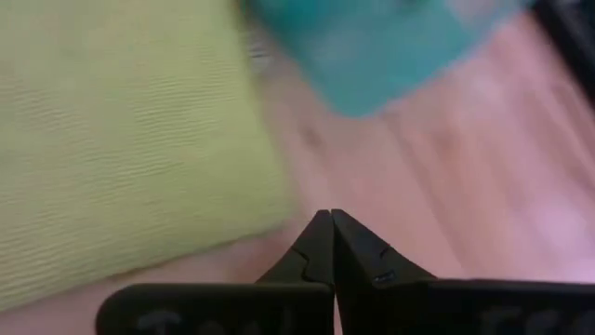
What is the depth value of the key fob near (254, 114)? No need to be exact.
I don't see a key fob.

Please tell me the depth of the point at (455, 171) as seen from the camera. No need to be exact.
19 cm

